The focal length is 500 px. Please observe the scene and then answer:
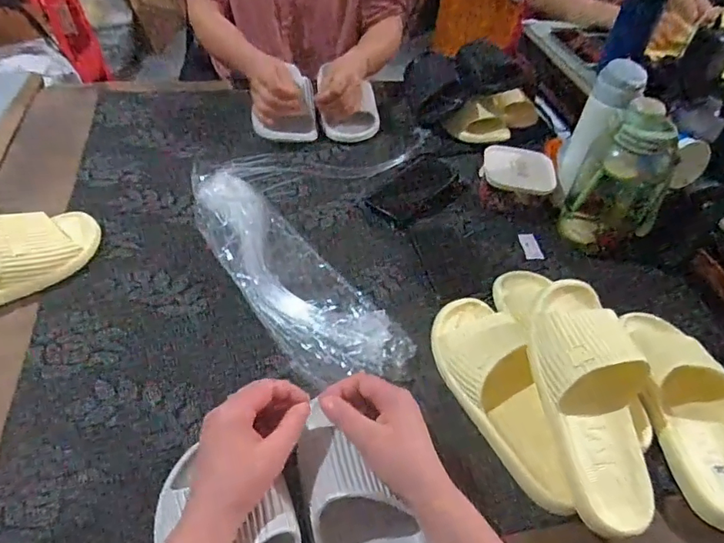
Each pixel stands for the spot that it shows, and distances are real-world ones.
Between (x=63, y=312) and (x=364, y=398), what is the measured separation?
0.387 meters

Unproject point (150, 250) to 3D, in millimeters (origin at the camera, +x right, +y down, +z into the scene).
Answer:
(-283, -29, 676)

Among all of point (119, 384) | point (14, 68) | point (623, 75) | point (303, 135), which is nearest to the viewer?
point (119, 384)

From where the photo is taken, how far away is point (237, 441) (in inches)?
15.82

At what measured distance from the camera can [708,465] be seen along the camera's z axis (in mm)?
500

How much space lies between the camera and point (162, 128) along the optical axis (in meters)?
0.885

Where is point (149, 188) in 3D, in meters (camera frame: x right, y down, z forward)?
(-0.325, -0.128, 0.772)

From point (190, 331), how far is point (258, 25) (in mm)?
722

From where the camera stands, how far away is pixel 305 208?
0.762 m

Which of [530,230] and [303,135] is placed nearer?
[530,230]

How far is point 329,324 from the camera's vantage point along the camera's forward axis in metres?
0.594

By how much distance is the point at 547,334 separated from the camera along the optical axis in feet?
1.671

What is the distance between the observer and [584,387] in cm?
56.4

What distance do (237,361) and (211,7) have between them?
0.734 meters

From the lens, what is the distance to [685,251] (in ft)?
2.324

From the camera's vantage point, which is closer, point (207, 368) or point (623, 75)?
point (207, 368)

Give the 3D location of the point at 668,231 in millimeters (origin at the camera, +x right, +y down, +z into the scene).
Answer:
(449, -59, 726)

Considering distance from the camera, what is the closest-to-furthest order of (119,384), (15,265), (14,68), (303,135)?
(119,384)
(15,265)
(303,135)
(14,68)

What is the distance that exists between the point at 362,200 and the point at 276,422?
17.43 inches

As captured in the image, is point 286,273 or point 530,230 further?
point 530,230

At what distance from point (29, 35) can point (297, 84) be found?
80.4 cm

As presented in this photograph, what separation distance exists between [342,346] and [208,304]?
0.177 metres

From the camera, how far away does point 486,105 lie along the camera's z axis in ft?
3.071
